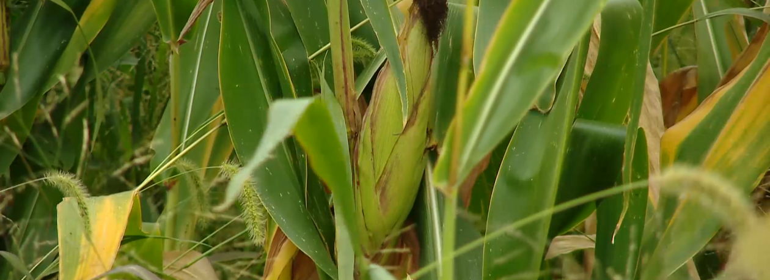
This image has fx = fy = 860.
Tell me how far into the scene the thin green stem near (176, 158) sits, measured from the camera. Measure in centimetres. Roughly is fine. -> ~89 centimetres.
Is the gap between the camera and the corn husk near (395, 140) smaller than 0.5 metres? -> No.
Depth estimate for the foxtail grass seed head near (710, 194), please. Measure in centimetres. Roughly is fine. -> ~59 centimetres.
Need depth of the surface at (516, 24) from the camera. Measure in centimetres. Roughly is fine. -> ~56 centimetres.
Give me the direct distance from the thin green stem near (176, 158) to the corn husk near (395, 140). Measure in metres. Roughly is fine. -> ~0.24 metres.
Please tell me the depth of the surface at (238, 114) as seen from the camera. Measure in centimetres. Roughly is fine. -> ~86 centimetres.
